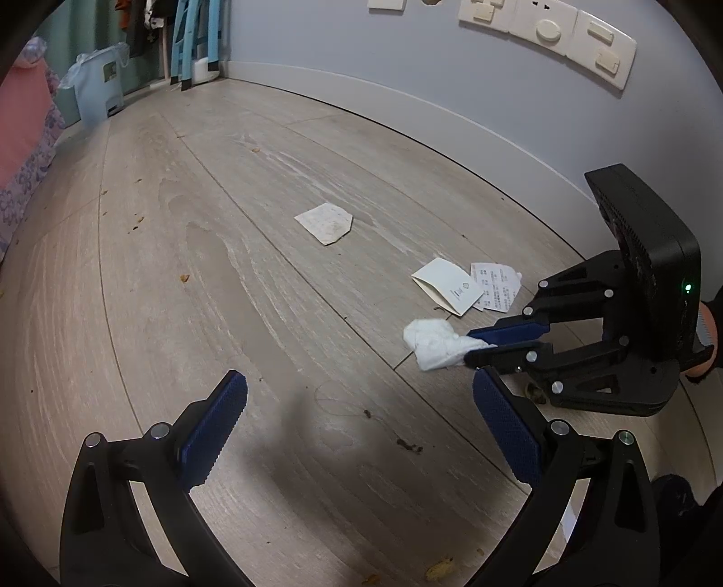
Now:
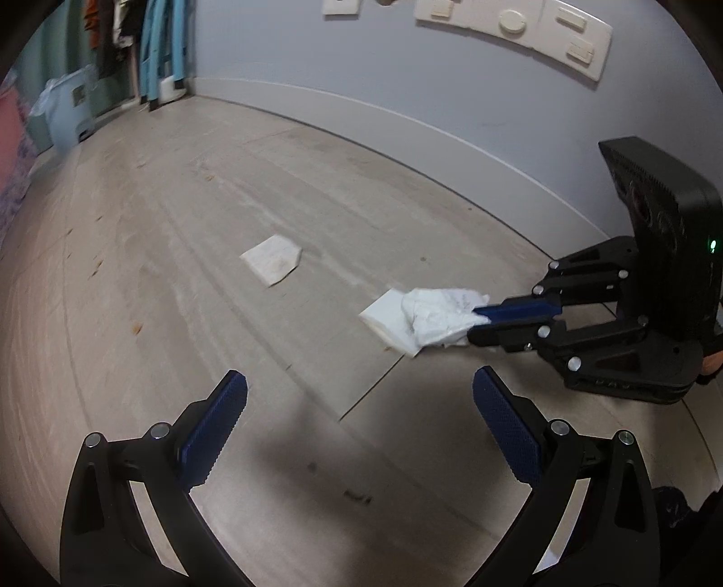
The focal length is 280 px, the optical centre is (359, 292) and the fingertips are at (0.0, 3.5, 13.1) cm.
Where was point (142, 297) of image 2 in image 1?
[190, 250]
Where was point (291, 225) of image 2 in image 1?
[341, 196]
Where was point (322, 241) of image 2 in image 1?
[372, 212]
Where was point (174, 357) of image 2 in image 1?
[226, 305]
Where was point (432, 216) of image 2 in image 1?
[469, 201]
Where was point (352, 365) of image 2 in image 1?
[405, 320]
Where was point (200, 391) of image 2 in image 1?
[253, 338]
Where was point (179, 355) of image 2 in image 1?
[231, 304]
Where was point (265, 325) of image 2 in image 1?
[321, 280]
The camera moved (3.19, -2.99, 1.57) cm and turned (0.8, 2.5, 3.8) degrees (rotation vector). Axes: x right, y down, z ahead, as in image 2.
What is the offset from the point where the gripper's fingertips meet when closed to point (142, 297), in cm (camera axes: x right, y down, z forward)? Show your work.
Same point in image 1: (190, 250)
Lens distortion: too large to triangulate
Depth ≈ 20.0 cm
Right of the camera ≈ -20.0 cm
Down from the camera ≈ 0.4 cm
From the fingertips = (right, down, depth) - fingertips = (-20.0, 0.4, 20.0) - (0.0, 3.5, 13.1) = (-20.0, -3.1, 6.9) cm
Is that point where the fingertips would close? no
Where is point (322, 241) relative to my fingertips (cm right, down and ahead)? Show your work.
Same point in image 1: (372, 212)
Lens distortion: small
With the camera's turn undone = (372, 212) rotated by (-0.8, -2.5, -3.8) degrees = (355, 216)
Shift in x = 355 - 322 = 33 px
Pixels from centre = 355 - 359 = -4 px
Depth = (focal length · move right - pixels from centre · move ahead) / shift = (280 · 3.19 - (-4) · 1.57) / 33 = (893.2 - (-6.28)) / 33 = 899.48 / 33 = 27.3 cm
Right of the camera = (x - centre x) · depth / focal length = (322 - 359) · 27.3 / 280 = -3.6 cm
Down from the camera = (y - centre y) · depth / focal length = (241 - 292) · 27.3 / 280 = -5.0 cm
From the fingertips = (right, down, depth) - fingertips = (-3.6, -5.0, 27.3) - (0.0, 3.5, 13.1) = (-3.6, -8.5, 14.2) cm
Is that point where the fingertips would close? no
